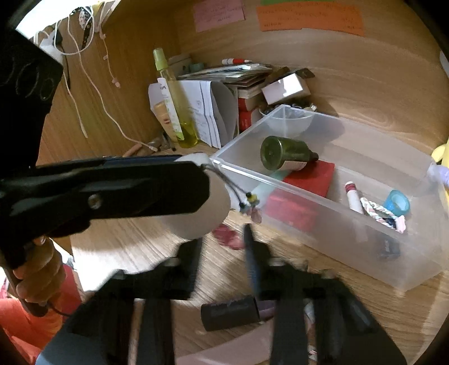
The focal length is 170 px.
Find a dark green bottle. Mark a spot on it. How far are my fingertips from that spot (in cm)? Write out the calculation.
Where the fingertips would meet: pixel (222, 234), depth: about 12.9 cm
Dark green bottle: pixel (279, 152), depth: about 18.1 cm
Ahead = object depth - fingertip depth = 18.1 - 12.9 = 5.2 cm
Right of the fingertips: about 6.3 cm
Down from the fingertips: about -7.4 cm
Total distance = sqrt(ahead^2 + right^2 + down^2) = sqrt(5.2^2 + 6.3^2 + (-7.4)^2) = 11.0 cm
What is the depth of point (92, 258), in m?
0.196
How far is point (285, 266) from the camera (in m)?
0.075
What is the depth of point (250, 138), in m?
0.192
